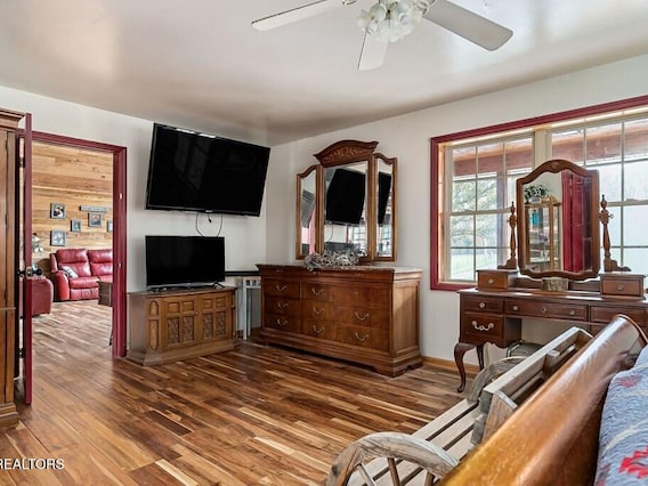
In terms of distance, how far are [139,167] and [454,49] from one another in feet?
11.1

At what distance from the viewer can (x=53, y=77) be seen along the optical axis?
333 cm

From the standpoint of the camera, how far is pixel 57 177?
27.1 feet

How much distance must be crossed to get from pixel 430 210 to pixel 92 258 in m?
7.82

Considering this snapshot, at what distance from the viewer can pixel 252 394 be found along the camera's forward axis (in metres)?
3.23

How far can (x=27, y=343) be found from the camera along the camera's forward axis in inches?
117

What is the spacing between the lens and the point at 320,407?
2943 millimetres

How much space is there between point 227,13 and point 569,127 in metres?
2.74

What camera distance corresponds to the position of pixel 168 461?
2.21m

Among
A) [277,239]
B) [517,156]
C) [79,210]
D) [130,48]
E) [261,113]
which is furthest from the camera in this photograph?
[79,210]

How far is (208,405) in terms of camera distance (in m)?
2.99

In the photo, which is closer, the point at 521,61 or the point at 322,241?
the point at 521,61

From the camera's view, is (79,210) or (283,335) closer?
(283,335)

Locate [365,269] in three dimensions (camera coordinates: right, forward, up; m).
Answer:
(0.39, 3.86, -0.25)

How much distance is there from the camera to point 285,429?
8.52 feet

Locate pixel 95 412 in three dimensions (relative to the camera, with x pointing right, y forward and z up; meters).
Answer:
(-1.58, 2.86, -1.17)

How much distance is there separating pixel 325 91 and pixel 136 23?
1633 millimetres

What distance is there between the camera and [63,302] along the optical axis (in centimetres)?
805

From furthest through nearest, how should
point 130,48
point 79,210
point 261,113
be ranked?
point 79,210 → point 261,113 → point 130,48

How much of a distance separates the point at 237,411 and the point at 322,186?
2.78m

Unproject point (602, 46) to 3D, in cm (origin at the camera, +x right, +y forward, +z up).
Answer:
(189, 280, 133)

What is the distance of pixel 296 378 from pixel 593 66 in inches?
135

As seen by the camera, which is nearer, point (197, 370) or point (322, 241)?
point (197, 370)
